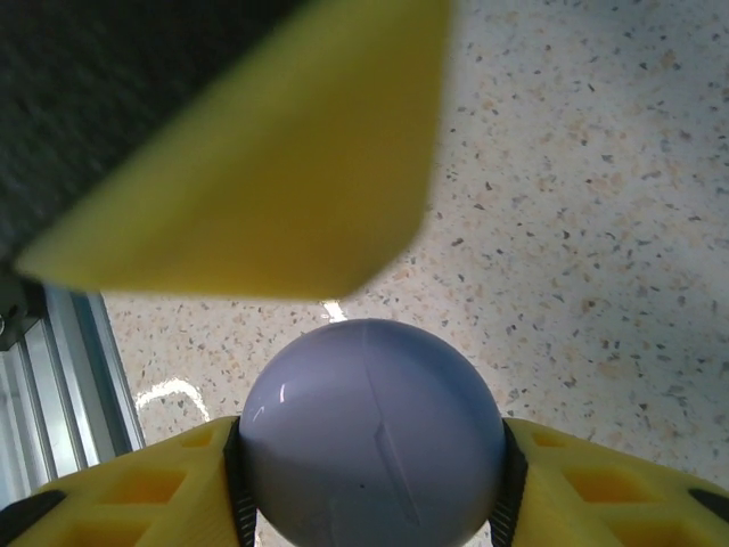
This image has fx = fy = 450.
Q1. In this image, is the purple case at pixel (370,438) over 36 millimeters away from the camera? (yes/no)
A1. Yes.

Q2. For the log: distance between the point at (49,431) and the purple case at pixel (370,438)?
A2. 277 millimeters.

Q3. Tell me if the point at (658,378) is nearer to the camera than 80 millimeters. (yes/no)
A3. No.

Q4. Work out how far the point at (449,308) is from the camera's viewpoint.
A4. 159 millimeters.

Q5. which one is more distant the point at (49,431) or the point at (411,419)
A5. The point at (49,431).

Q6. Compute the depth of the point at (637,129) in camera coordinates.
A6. 136 millimeters.

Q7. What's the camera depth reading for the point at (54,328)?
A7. 271 millimeters.

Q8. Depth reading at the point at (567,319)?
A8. 141 millimeters.

